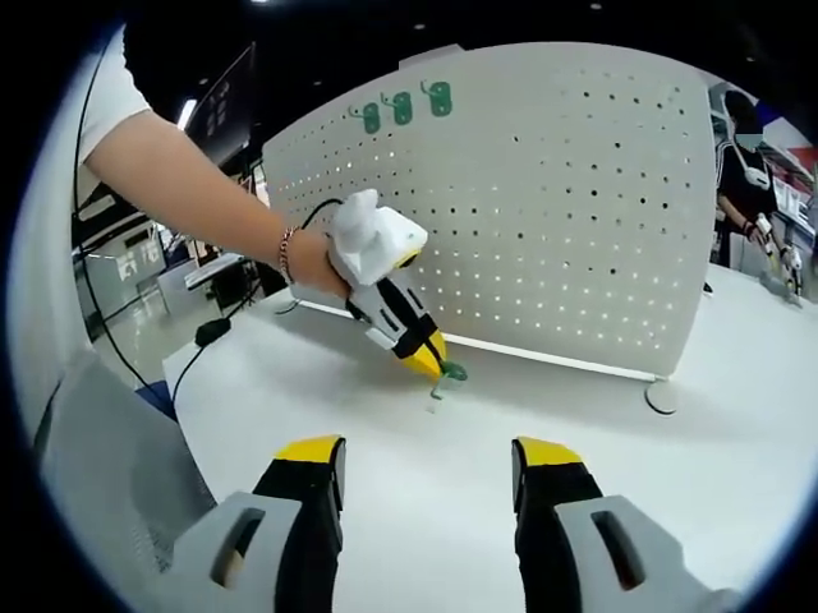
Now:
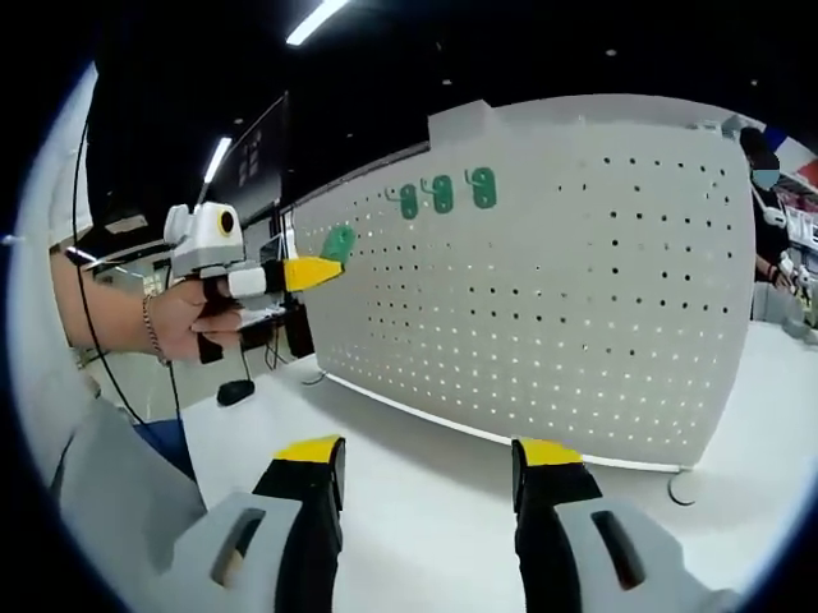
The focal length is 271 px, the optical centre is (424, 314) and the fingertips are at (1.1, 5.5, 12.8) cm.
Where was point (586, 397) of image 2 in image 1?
[548, 311]
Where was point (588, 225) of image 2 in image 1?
[541, 146]
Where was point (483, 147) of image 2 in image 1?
[442, 65]
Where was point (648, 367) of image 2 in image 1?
[608, 284]
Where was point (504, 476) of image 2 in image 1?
[486, 381]
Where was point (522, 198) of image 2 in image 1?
[477, 112]
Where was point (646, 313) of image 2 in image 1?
[601, 231]
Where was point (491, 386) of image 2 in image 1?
[456, 303]
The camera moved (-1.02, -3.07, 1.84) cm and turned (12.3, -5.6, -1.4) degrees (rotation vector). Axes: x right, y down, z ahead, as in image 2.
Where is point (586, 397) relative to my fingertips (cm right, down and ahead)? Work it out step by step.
Same point in image 1: (548, 311)
Lens distortion: too large to triangulate
Depth by eye: about 24.6 cm
Right of the camera: about 17.5 cm
Down from the camera: about 9.1 cm
Offset = (right, down, depth) - fingertips = (17.5, 9.1, 24.6) - (1.1, 5.5, 12.8) = (16.4, 3.6, 11.8) cm
Would closing now pinch that exact spot? no
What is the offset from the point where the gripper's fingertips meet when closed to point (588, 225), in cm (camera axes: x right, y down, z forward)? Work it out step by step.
Same point in image 1: (541, 146)
Lens distortion: too large to triangulate
Depth by eye: about 20.6 cm
Right of the camera: about 15.1 cm
Down from the camera: about -8.2 cm
Offset = (right, down, depth) - fingertips = (15.1, -8.2, 20.6) - (1.1, 5.5, 12.8) = (14.0, -13.7, 7.8) cm
Would closing now pinch that exact spot? no
